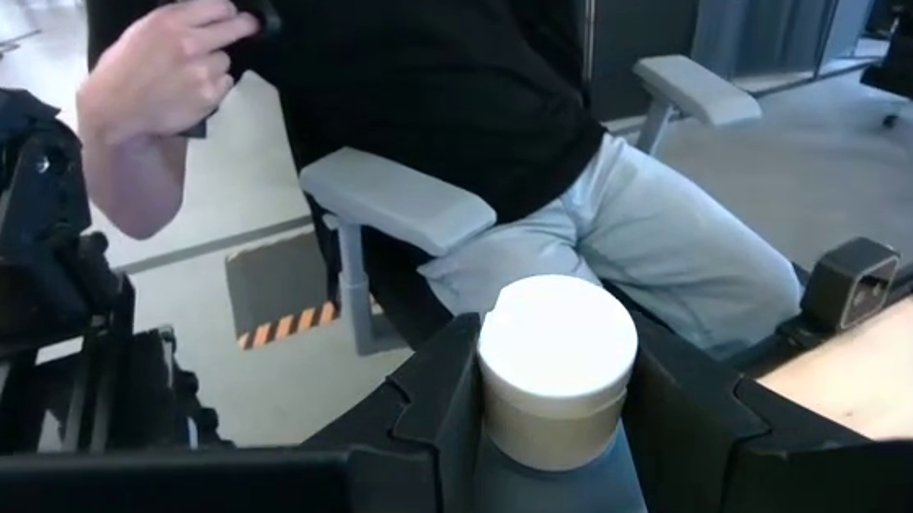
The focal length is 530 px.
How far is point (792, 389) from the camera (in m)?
0.312
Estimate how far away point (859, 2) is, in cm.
287.8
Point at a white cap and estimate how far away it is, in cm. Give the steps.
Pixel: (561, 335)
Opposite edges: (479, 347), (636, 347)
Size in pixels = 636 - 479 = 157 px
Actual size ~ 2.5 cm
Depth = focal length * actual size / size in pixels = 530 * 2.5 / 157 = 8.4 cm
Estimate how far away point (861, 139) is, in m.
2.452
